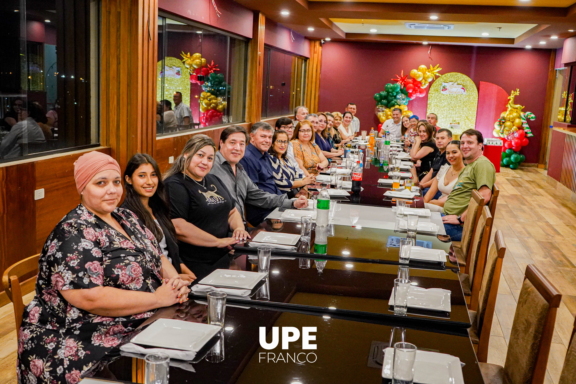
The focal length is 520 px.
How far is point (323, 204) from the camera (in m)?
2.752
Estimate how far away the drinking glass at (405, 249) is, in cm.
236.1
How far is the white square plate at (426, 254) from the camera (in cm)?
254.3
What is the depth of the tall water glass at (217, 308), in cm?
162.4
